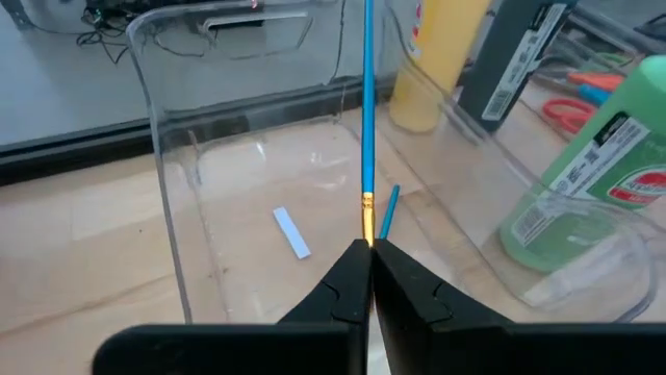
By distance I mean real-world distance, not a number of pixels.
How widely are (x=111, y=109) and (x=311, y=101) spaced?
1623 mm

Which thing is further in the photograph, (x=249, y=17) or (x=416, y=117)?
(x=416, y=117)

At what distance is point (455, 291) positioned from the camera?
69 millimetres

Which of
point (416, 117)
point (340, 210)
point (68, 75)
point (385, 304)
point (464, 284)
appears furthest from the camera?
point (68, 75)

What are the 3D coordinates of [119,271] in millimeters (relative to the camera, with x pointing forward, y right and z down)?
(215, -139, 52)

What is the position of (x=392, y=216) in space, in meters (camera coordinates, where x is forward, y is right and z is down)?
(0.262, 0.044, 0.020)

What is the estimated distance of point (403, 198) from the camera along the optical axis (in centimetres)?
27.4

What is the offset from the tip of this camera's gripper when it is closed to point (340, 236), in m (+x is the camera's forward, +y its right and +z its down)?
(0.136, -0.006, 0.014)

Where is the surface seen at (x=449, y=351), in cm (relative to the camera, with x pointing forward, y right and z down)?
(4.9, 1.7, 2.4)

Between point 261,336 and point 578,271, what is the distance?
283 mm

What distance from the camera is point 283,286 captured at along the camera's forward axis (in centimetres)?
21.8

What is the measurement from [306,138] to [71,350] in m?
0.219

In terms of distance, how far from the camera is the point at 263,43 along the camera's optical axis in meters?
0.254

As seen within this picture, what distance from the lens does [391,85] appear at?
1.016 ft

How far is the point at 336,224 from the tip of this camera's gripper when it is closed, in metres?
0.143

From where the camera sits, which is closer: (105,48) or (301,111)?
(301,111)

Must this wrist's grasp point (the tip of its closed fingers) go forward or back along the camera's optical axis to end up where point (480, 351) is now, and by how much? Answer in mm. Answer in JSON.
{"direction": "back", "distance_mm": 69}

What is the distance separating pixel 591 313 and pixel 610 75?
33.5 cm

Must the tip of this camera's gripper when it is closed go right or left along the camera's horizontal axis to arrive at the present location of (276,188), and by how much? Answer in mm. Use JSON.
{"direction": "left", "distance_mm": 57}

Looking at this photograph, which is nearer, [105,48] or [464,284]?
[464,284]

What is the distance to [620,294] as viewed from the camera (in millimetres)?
239

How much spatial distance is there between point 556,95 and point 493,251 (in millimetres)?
248

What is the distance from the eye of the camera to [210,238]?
23.5 centimetres

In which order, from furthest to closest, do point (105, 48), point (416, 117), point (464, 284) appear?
point (105, 48) > point (416, 117) > point (464, 284)

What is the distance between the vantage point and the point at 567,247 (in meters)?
0.210

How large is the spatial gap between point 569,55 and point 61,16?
268.1 centimetres

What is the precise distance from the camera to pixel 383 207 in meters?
0.267
